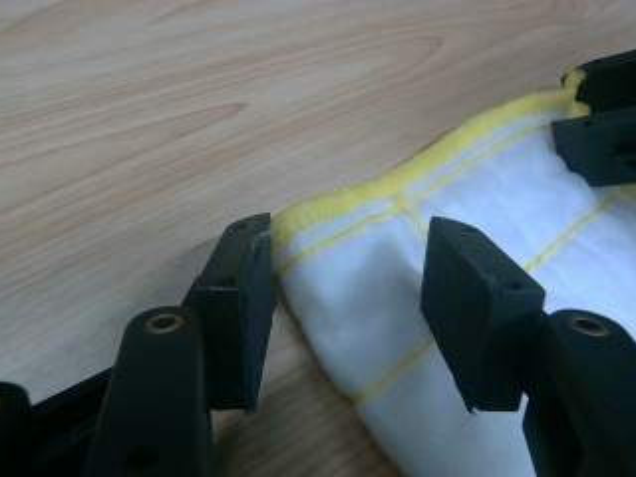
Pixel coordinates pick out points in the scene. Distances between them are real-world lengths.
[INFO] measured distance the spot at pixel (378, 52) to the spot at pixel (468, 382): 0.136 m
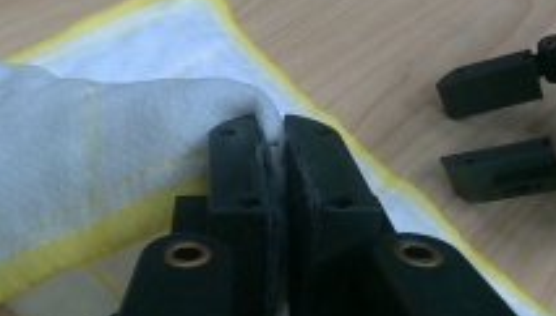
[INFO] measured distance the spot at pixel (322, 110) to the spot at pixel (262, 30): 0.054 m
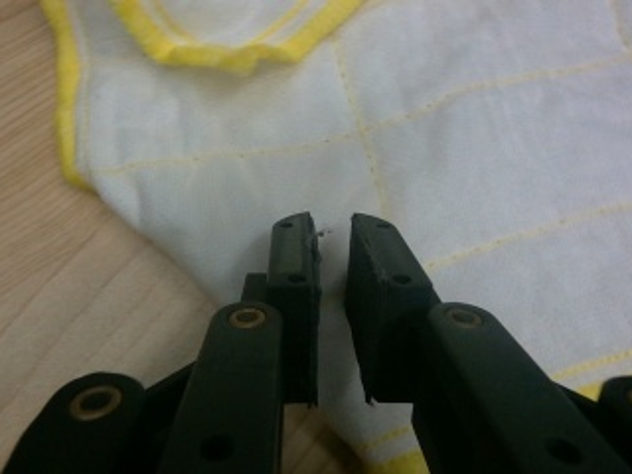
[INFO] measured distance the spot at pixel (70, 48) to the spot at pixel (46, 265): 0.076 m
